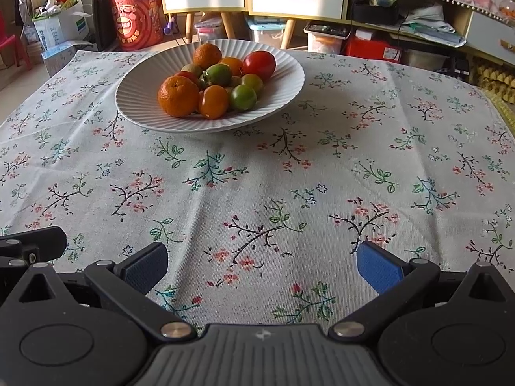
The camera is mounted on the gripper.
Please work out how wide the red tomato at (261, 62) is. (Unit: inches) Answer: I'd say 1.4 in.
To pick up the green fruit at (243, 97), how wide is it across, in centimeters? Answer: It's about 2.5 cm across.
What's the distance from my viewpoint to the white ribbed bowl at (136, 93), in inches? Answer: Looks like 11.6 in.
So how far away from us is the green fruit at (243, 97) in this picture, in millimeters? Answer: The green fruit at (243, 97) sits about 271 mm away.
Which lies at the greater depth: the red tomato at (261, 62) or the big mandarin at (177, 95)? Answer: The red tomato, I'd say.
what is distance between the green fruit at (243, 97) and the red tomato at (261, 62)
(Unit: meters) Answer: Around 0.058 m, point to point.
